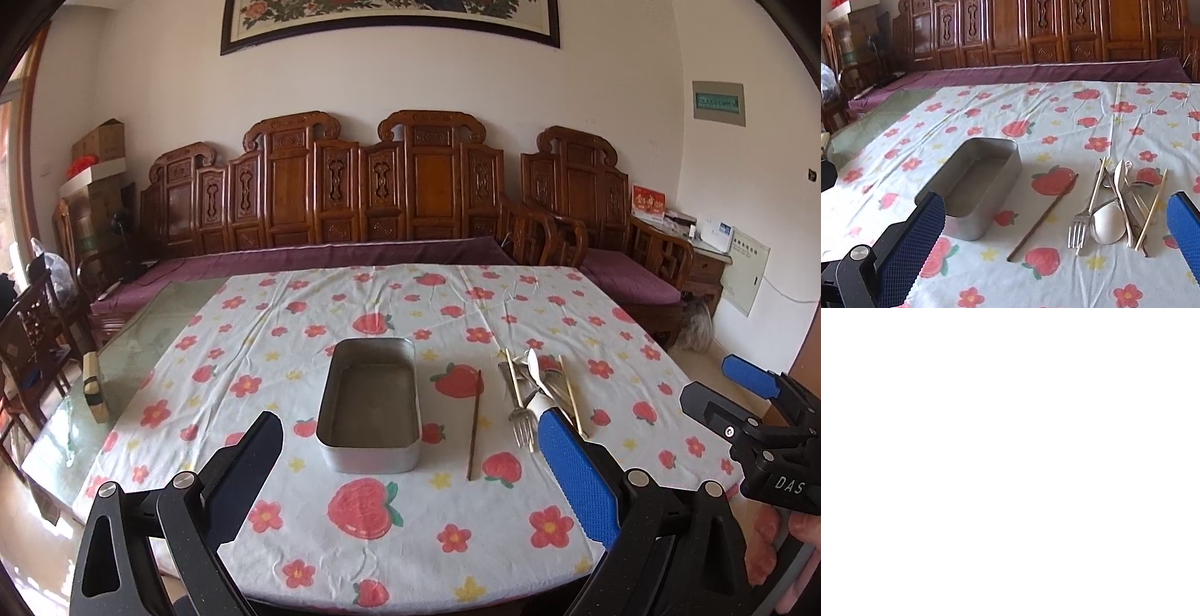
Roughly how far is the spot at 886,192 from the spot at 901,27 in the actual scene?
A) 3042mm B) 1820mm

B) 1820mm

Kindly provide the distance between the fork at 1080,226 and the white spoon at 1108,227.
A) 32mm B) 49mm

B) 49mm

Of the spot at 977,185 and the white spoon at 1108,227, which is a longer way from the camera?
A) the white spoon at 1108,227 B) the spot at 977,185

B) the spot at 977,185

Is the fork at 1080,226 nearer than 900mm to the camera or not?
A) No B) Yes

B) Yes

